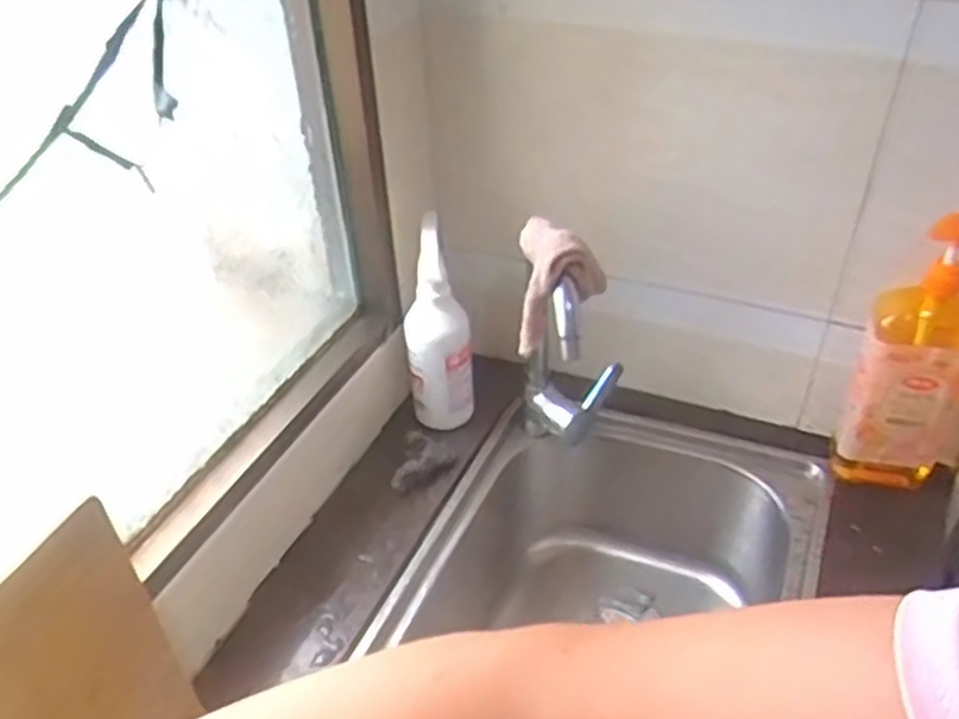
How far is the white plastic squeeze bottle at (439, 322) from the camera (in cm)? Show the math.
Endpoints: (425, 213), (449, 431)
True span: about 24.2 cm
Span in pixels = sqrt((449 - 425)^2 + (431 - 213)^2) = 219 px
Focal length: about 840 px
Depth = focal length * true span / span in pixels = 840 * 24.2 / 219 = 92.8 cm
